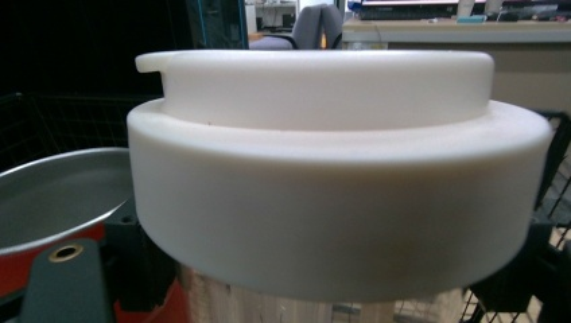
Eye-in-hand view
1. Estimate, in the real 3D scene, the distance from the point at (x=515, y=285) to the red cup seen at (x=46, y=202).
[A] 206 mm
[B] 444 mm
A
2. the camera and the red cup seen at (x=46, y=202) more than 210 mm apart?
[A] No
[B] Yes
A
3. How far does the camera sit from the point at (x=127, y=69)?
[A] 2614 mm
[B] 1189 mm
B
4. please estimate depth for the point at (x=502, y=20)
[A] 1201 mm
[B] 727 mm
A
